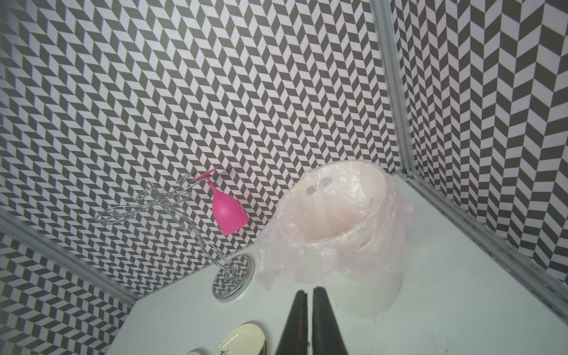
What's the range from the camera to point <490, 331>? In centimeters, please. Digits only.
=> 30.8
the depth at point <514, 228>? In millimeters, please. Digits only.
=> 361
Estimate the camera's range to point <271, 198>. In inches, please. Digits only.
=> 26.4
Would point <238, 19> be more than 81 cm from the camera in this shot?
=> no
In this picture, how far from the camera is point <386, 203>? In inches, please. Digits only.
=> 10.6
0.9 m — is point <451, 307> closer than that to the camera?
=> yes
